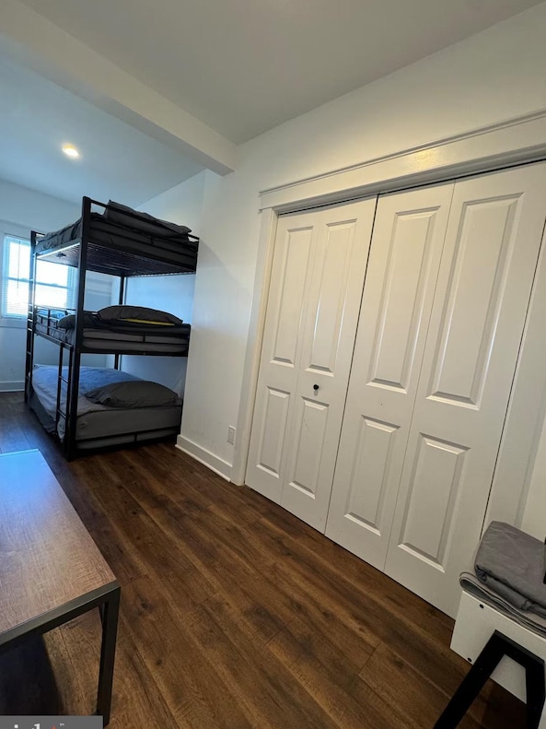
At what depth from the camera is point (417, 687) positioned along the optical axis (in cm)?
110

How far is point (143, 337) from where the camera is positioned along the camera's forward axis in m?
2.59

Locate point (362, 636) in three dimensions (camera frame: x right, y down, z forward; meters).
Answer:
(0.36, 1.11, 1.26)

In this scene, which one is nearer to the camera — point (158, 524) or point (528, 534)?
point (528, 534)

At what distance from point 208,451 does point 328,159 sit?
2.24 meters

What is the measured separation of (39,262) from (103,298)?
0.87 meters

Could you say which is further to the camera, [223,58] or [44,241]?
[44,241]

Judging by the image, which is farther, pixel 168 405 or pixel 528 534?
pixel 168 405

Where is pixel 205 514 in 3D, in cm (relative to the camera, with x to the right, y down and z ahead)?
(-42, 93, 191)

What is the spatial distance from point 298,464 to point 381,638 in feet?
3.01

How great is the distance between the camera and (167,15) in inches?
55.9

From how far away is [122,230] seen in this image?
2.34m

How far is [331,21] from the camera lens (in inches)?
53.6

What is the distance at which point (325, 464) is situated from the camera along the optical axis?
1862 millimetres

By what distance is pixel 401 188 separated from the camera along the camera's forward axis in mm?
1586

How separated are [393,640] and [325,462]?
32.5 inches

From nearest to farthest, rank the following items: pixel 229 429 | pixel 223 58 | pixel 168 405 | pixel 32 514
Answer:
pixel 32 514
pixel 223 58
pixel 229 429
pixel 168 405

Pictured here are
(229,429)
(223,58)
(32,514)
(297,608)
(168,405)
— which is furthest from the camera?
(168,405)

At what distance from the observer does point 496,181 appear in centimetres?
131

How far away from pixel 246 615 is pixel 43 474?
3.34 feet

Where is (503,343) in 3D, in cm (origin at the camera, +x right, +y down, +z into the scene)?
(95, -9, 128)

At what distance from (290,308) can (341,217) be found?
609mm

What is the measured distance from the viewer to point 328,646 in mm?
1200
